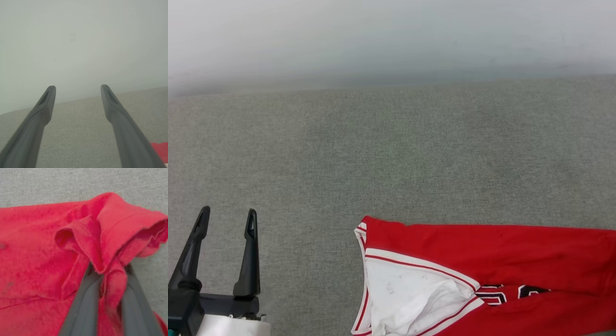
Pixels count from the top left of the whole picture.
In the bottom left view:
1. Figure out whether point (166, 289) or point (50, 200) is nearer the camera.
point (166, 289)
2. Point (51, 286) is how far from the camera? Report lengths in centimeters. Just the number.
15.1
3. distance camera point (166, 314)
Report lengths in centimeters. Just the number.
13.7
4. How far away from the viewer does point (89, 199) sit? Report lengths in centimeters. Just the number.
17.7
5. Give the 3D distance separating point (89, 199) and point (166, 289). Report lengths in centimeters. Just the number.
12.4
